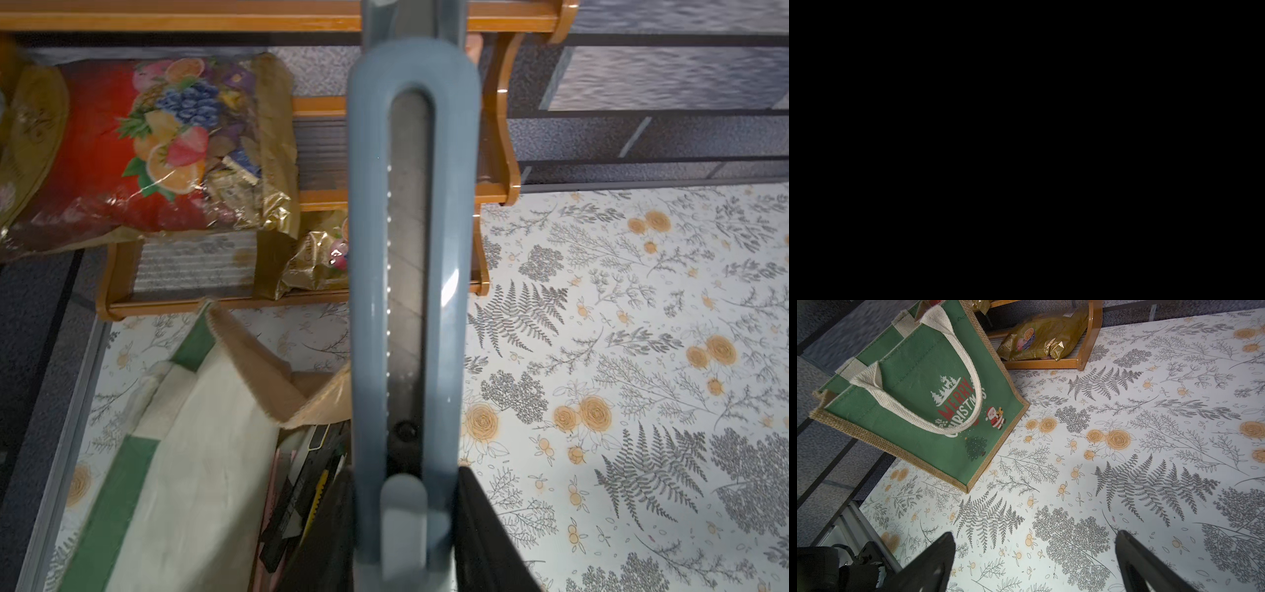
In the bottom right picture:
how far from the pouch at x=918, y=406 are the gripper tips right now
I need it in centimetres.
25.3cm.

